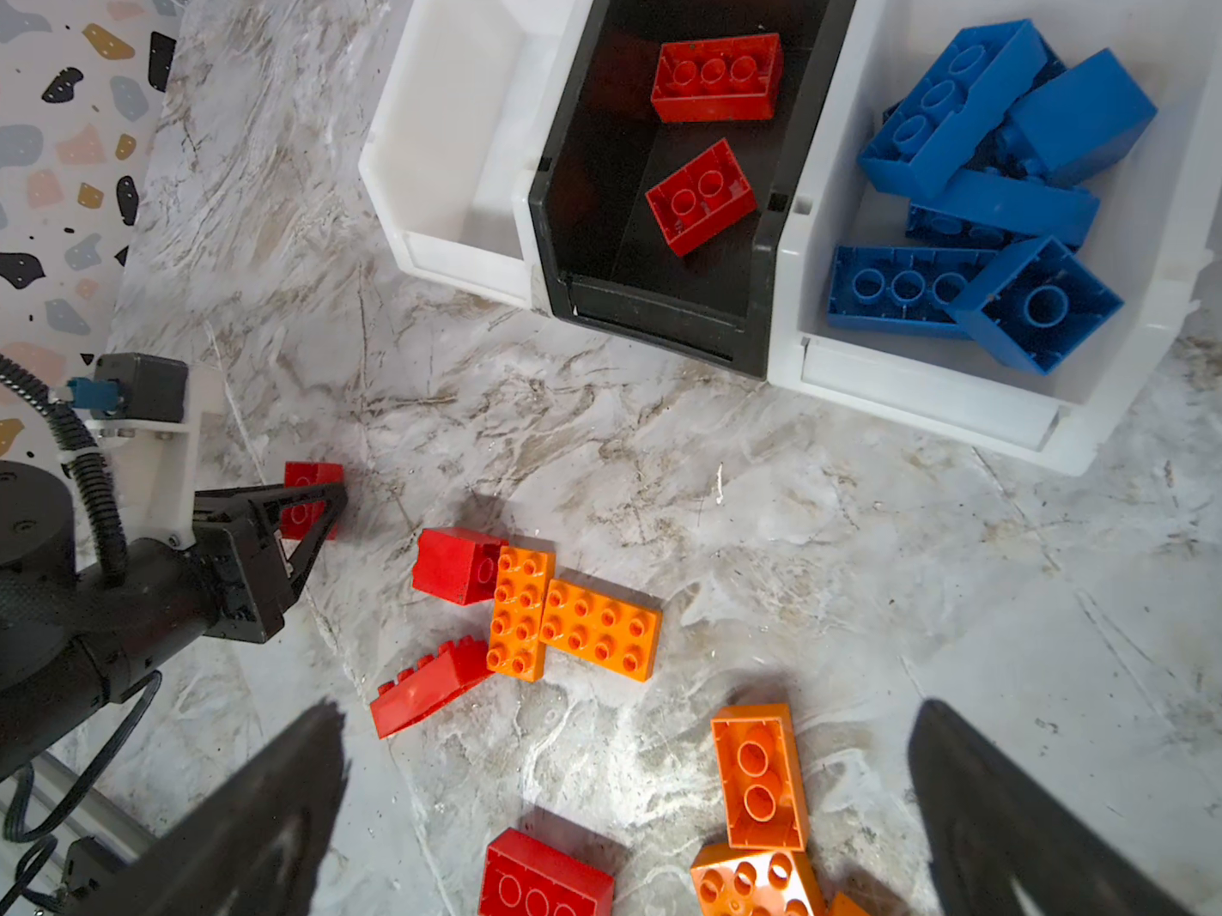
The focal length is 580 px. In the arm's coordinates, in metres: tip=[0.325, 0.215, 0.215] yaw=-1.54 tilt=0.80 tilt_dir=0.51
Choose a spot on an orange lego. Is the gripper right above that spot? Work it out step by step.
Orange lego: pixel (769, 823)
Where the gripper would land: (806, 610)
Gap right in the picture ≈ -0.019 m
Gap up in the picture ≈ -0.080 m
Picture right, in the arm's axes = (cos(yaw), sin(yaw)) = (cos(-1.54), sin(-1.54)) = (0.031, -1.000)
Picture up, in the arm's axes = (-sin(yaw), cos(yaw)) = (1.000, 0.031)
Move = gap right × picture right + gap up × picture up = -0.019 × (0.031, -1.000) + (-0.080) × (1.000, 0.031) = (-0.081, 0.017) m
Target = tip + move = (0.325, 0.215) + (-0.081, 0.017) = (0.244, 0.232) m
Distance to move = √((-0.081)² + 0.017²) = 0.083 m
Lined up (within 0.02 m)? 0.083 ≥ 0.02, so no
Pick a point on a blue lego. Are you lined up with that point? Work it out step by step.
Blue lego: pixel (894, 287)
Where the gripper would land: (806, 610)
Gap right in the picture ≈ 0.050 m
Gap up in the picture ≈ 0.131 m
Picture right, in the arm's axes = (cos(yaw), sin(yaw)) = (cos(-1.54), sin(-1.54)) = (0.031, -1.000)
Picture up, in the arm's axes = (-sin(yaw), cos(yaw)) = (1.000, 0.031)
Move = gap right × picture right + gap up × picture up = 0.050 × (0.031, -1.000) + 0.131 × (1.000, 0.031) = (0.133, -0.046) m
Target = tip + move = (0.325, 0.215) + (0.133, -0.046) = (0.458, 0.169) m
Distance to move = √(0.133² + (-0.046)²) = 0.141 m
Lined up (within 0.02 m)? 0.141 ≥ 0.02, so no
